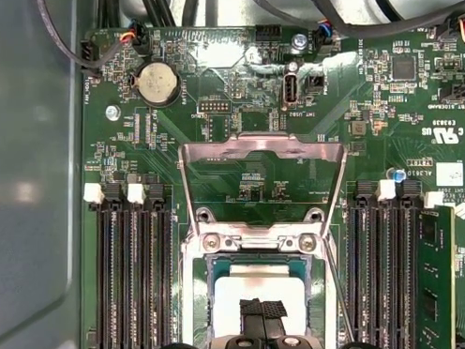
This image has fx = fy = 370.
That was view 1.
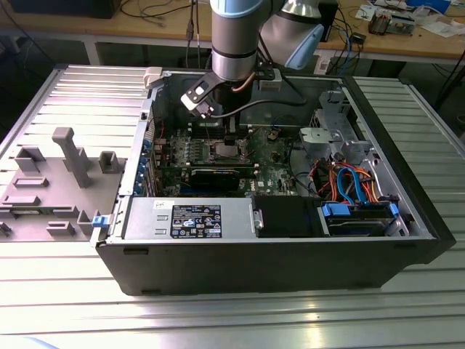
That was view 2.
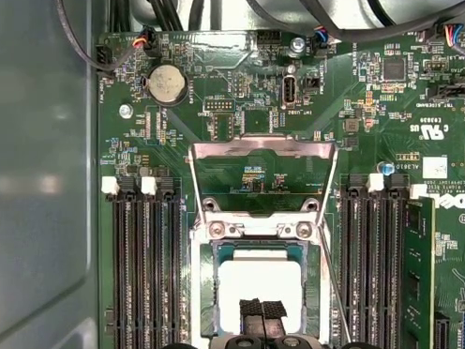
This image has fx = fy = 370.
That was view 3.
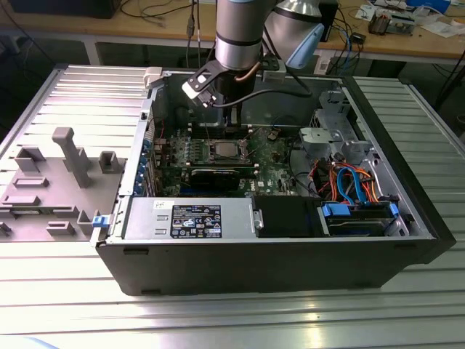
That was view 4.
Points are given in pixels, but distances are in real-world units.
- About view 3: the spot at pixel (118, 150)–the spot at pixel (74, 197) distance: 3.6 centimetres
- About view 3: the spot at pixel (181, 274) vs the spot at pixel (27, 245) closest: the spot at pixel (27, 245)
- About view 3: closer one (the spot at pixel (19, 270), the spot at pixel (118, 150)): the spot at pixel (19, 270)
